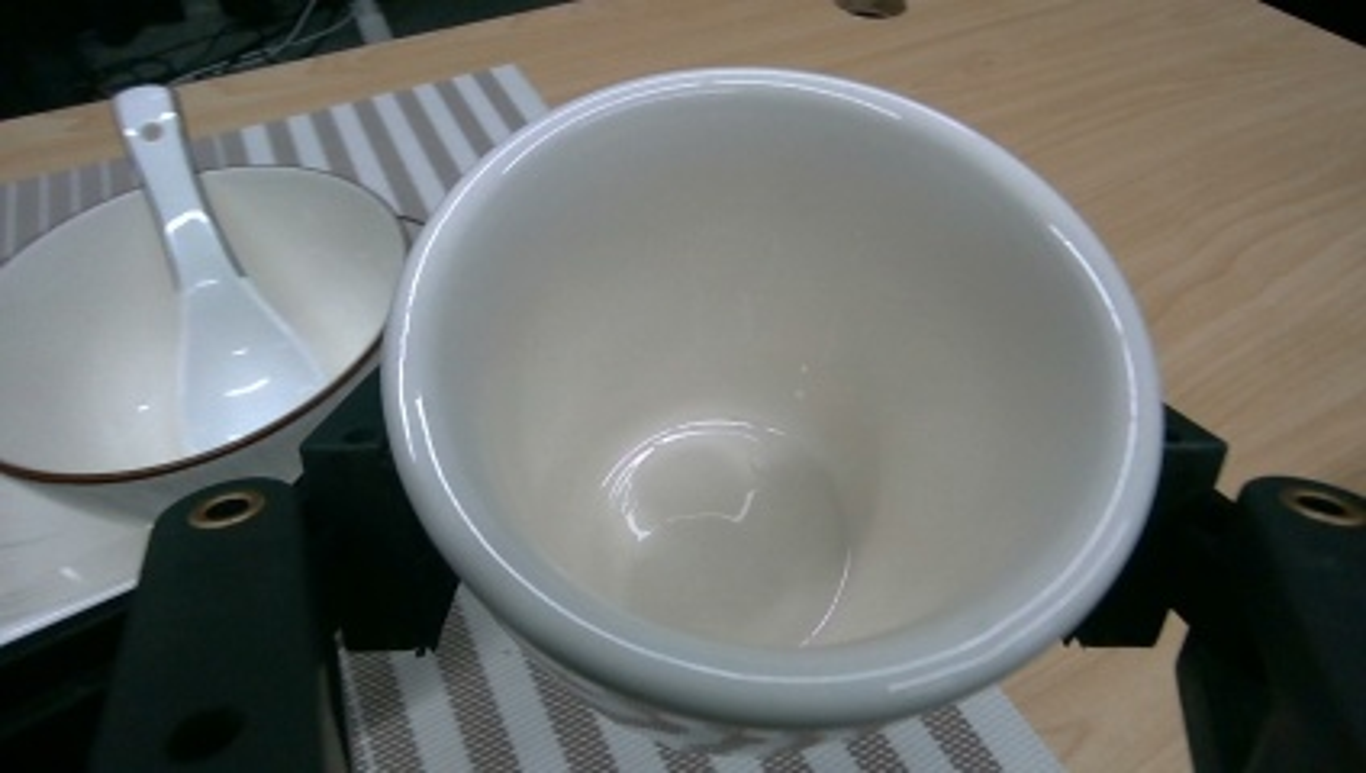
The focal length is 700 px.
Operator: How much jaw opening does the empty cup require (centimetres)?
Robot: 8.1 cm
Operator: Estimate the distance that separates the empty cup near column 774, row 400 and the white spoon near column 201, row 275. Answer in centimetres.
Robot: 19.2 cm
Operator: What's the camera depth reading for the empty cup (centimetres)?
Robot: 12.1 cm
Operator: Could you estimate how far the white spoon is from the camera (centimetres)?
Robot: 21.4 cm
